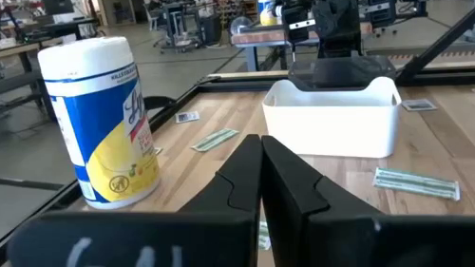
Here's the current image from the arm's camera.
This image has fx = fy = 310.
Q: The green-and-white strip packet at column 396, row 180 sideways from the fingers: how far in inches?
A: Right: 7.3 inches
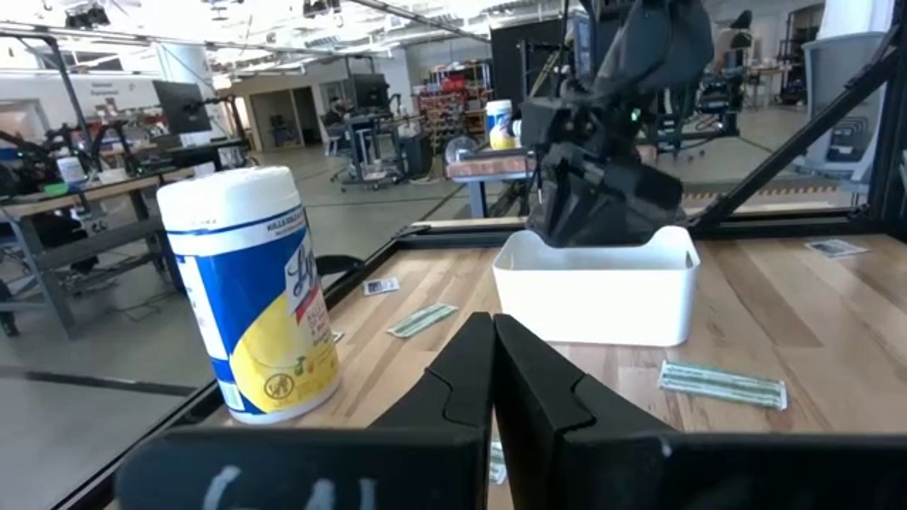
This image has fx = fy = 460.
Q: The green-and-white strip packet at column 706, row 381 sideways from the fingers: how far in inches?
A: Right: 7.7 inches
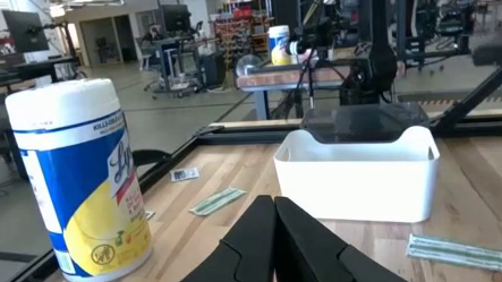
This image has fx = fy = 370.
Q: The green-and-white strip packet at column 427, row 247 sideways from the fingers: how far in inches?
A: Right: 7.1 inches
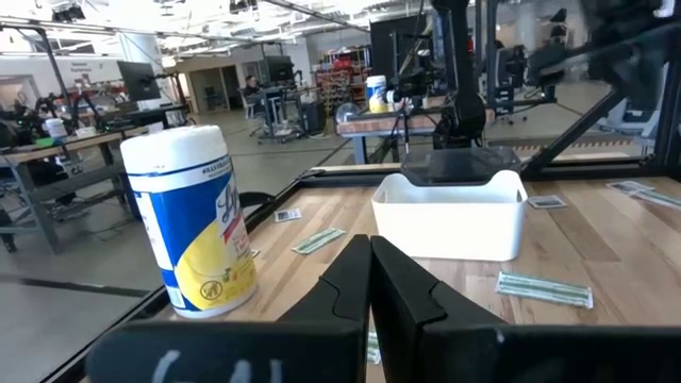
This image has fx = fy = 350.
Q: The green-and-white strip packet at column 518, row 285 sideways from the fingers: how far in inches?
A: Right: 7.2 inches
